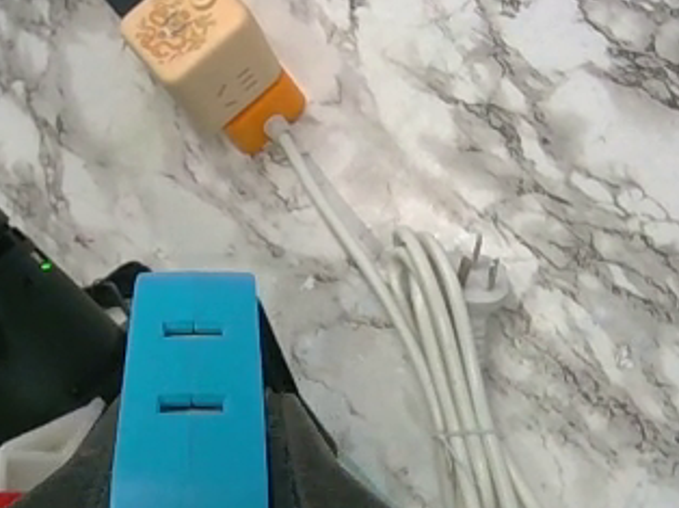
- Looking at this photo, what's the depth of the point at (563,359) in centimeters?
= 41.0
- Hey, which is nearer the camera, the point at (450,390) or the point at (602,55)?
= point at (450,390)
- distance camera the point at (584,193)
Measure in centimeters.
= 43.4
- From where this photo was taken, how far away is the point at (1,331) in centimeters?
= 25.8
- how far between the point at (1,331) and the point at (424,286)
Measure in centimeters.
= 19.5
